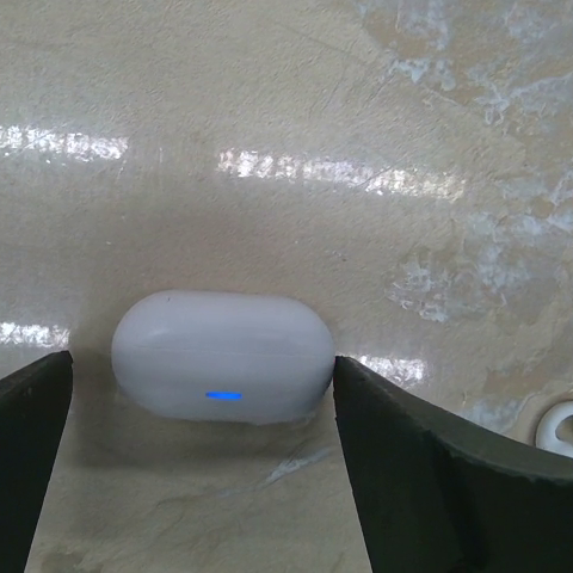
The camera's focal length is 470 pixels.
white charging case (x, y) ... (x=221, y=355)
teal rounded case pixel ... not found
